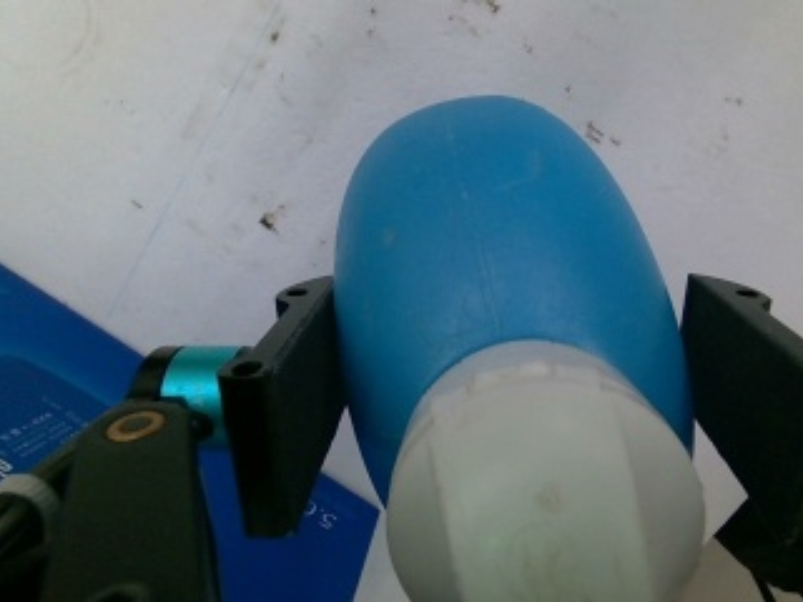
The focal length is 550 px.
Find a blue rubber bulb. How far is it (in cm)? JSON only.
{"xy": [495, 254], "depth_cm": 8.5}
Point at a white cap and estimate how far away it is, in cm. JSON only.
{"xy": [545, 495], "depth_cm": 5.5}
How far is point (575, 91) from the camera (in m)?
0.226
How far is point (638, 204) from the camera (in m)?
0.235
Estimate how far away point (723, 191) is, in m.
0.233
